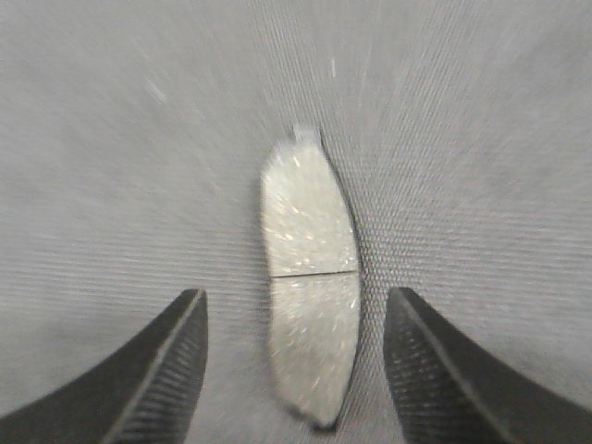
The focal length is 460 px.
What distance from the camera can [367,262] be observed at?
188 mm

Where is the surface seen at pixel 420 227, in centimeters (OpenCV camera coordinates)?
(5.1, 0.8, 18.6)

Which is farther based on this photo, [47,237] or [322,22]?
[47,237]

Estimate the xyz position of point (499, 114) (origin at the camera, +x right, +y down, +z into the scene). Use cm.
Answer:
(8.2, -3.7, 18.6)

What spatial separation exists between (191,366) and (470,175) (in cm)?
13.5

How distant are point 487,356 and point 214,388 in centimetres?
14.6

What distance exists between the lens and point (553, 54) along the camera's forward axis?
0.185m

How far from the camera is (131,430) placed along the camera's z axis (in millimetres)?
68

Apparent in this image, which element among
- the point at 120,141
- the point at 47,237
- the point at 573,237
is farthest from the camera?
the point at 47,237

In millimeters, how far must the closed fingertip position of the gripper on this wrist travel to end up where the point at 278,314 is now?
65

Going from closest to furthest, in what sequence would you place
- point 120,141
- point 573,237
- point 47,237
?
1. point 573,237
2. point 120,141
3. point 47,237

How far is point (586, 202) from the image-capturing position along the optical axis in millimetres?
181

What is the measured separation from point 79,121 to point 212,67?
0.209ft

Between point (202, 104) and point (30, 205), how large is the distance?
10.8 centimetres

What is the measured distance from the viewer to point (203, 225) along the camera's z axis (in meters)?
0.196

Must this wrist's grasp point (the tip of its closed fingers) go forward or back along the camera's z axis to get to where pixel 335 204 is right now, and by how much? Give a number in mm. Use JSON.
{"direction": "forward", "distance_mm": 57}

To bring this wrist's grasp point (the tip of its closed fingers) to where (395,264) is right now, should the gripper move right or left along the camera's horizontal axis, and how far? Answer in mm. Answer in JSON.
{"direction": "right", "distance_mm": 41}

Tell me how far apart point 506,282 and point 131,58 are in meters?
0.183

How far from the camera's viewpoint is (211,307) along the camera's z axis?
0.208 meters

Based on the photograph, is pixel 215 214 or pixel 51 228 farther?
pixel 51 228

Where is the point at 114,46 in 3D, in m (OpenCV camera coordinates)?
(-0.080, -0.071, 0.203)

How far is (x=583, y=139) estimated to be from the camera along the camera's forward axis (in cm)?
18.2

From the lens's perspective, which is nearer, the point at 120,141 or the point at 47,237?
the point at 120,141

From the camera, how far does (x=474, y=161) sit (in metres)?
0.186

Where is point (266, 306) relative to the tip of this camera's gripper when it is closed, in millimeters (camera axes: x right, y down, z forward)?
(-12, 12, 71)

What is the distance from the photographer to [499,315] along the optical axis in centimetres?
18.2

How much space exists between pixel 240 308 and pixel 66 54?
0.137 metres
